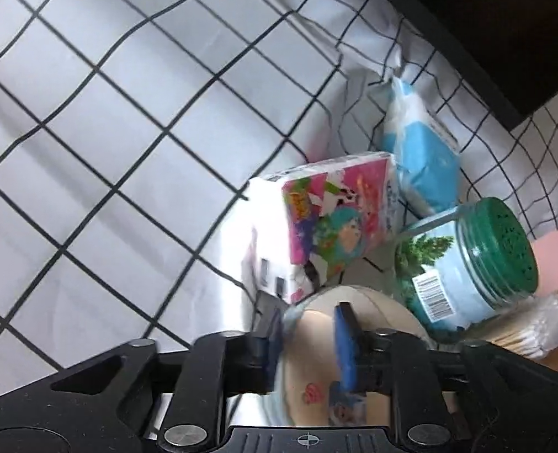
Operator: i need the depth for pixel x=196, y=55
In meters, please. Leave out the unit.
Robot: 0.188
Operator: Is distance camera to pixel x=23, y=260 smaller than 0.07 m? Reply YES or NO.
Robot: NO
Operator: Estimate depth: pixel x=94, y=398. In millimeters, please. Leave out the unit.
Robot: 67
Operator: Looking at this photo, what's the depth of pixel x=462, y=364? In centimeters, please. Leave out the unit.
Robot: 8.2
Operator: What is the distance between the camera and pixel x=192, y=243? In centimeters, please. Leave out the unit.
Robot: 17.8
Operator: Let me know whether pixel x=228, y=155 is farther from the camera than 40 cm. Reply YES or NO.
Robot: NO
